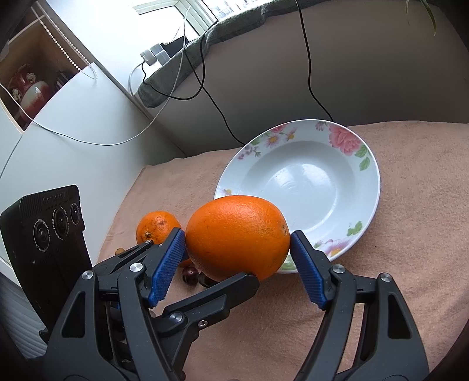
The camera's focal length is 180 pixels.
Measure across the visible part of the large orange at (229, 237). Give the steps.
Physical size ≈ 6.6 cm
Endpoints: (185, 238), (290, 237)
Apparent size = √((290 - 185)² + (238 - 237)²) = 105 px
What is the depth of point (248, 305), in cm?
14.8
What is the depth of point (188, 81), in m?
0.363
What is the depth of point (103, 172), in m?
0.403
